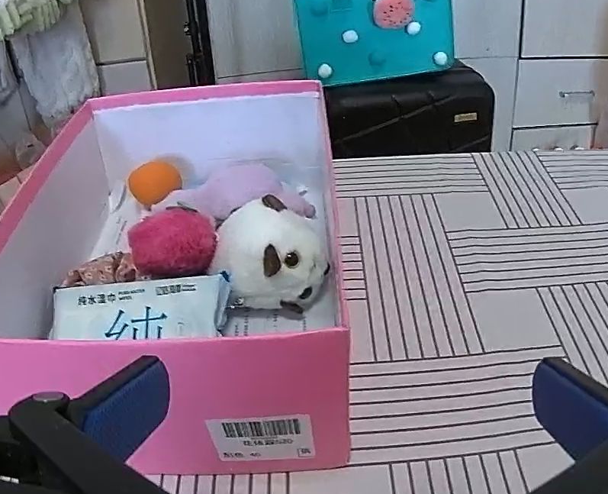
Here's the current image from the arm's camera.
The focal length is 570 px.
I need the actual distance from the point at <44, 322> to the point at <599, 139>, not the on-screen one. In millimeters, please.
1370mm.
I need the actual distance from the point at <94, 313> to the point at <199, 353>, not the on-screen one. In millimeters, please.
147mm.
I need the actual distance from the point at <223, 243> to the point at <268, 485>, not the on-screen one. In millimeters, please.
156mm.
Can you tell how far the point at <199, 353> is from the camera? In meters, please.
0.230m.
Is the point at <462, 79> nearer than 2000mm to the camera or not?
Yes.
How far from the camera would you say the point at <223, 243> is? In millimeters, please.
366mm.
